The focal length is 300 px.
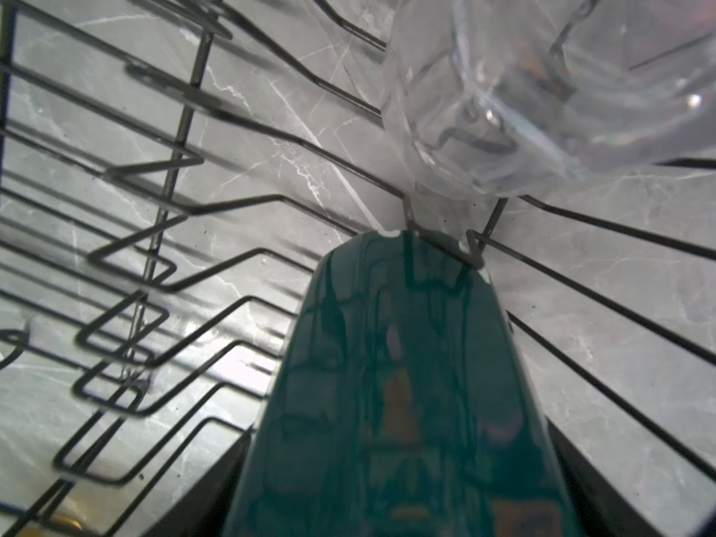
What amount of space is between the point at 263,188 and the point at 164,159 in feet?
0.164

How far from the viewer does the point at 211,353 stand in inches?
7.62

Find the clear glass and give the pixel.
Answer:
(552, 93)

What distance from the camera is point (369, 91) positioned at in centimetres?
14.6

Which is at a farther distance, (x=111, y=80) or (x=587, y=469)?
(x=111, y=80)

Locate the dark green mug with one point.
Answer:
[394,381]

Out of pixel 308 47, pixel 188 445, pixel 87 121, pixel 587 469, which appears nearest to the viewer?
pixel 587 469

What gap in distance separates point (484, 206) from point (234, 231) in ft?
0.443

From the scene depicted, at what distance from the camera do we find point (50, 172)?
17.5 cm

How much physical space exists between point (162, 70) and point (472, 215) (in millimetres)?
167

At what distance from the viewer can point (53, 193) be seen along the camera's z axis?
0.178 metres

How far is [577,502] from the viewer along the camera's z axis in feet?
0.199

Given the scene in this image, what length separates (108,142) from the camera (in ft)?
0.549

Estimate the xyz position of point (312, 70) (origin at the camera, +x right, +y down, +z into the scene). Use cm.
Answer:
(-2.1, -9.0, 14.7)

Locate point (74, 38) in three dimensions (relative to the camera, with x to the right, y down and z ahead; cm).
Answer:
(-13.1, -10.1, 15.7)

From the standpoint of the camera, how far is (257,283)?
0.178m

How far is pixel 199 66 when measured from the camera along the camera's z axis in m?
0.152

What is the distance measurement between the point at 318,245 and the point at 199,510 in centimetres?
11.9
